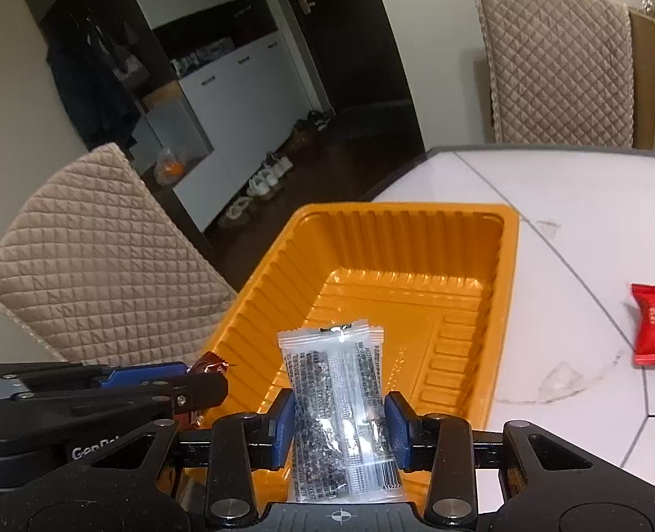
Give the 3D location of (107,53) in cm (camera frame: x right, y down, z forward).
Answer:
(-123.0, -123.5, 161.2)

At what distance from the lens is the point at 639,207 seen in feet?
1.053

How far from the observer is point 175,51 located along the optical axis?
75.75 inches

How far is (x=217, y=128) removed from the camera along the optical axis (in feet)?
7.027

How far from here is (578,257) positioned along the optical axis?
30.7 cm

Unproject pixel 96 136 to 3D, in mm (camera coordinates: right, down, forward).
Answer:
(-1248, -740, 1692)

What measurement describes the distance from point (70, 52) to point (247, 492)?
2.305 metres

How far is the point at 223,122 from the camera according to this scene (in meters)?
2.180

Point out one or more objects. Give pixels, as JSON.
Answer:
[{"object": "clear sachet", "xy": [339, 412]}]

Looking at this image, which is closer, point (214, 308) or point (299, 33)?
point (214, 308)

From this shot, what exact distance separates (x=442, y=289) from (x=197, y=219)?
1.948 m

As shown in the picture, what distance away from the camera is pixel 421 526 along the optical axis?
4.8 centimetres

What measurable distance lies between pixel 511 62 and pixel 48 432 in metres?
1.141

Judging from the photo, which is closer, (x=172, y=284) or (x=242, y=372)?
(x=242, y=372)

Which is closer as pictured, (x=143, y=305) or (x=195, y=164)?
(x=143, y=305)

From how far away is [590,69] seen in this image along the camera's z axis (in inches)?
29.16

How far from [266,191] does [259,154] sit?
37.9 cm

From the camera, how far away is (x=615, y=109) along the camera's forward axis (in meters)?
0.762
